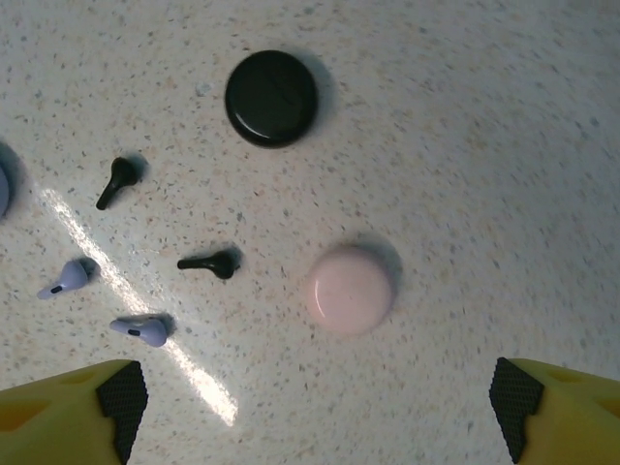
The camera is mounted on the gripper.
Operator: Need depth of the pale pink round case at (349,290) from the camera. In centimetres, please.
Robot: Looks like 20.2 cm.
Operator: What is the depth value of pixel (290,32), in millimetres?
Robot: Approximately 205 mm.
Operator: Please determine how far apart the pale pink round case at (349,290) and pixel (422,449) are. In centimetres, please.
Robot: Roughly 12.0 cm.
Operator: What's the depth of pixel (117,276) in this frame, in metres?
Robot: Estimated at 0.220 m.
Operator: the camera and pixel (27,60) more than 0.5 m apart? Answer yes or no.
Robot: No
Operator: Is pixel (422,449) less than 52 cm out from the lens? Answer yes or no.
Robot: Yes
